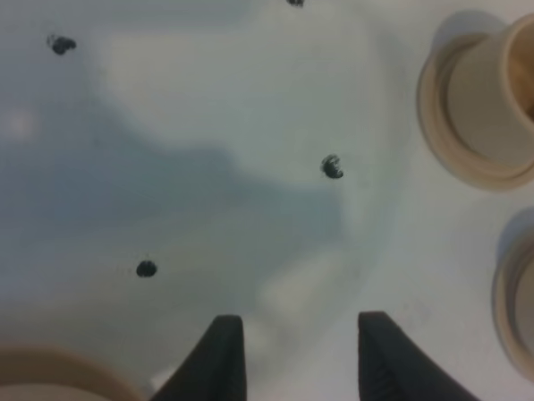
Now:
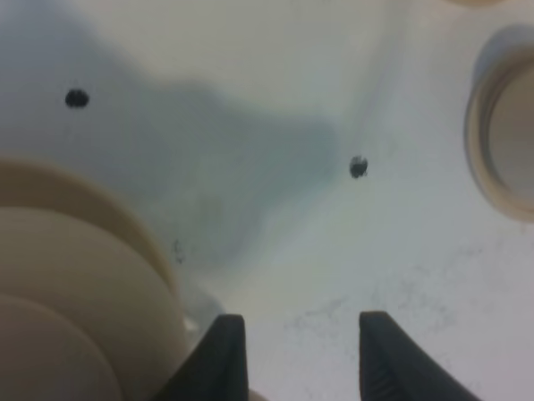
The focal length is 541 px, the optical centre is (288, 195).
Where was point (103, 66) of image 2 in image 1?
[172, 240]
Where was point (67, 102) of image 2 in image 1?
[137, 272]
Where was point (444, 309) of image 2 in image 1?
out of view
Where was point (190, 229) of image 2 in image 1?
hidden
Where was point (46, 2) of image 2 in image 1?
[130, 186]
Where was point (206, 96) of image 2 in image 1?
[257, 265]
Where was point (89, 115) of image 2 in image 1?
[155, 283]
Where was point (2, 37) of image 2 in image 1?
[90, 215]
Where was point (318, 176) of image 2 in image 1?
[356, 342]
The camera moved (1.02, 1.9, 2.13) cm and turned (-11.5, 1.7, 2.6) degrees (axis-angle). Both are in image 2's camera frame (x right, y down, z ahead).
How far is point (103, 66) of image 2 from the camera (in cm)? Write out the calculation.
Same point in image 1: (172, 240)
Lens distortion: small
Corrected for the turn = (172, 240) rotated by (11.5, -1.7, -2.6) degrees = (154, 137)
Disparity in y = 137 − 66 = 71 px
Pixels from centre = 137 − 195 = -58 px
Depth = (focal length × move down − pixels from centre × move ahead) / disparity = (541 × 1.9 − (-58) × 2.13) / 71 = (1027.9 − (-123.54)) / 71 = 1151.44 / 71 = 16.2 cm
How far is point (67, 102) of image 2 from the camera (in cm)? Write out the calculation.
Same point in image 1: (137, 272)
Lens distortion: small
Corrected for the turn = (137, 272) rotated by (11.5, -1.7, -2.6) degrees = (122, 170)
Disparity in y = 170 − 102 = 68 px
Pixels from centre = 170 − 195 = -25 px
Depth = (focal length × move down − pixels from centre × move ahead) / disparity = (541 × 1.9 − (-25) × 2.13) / 68 = (1027.9 − (-53.25)) / 68 = 1081.15 / 68 = 15.9 cm
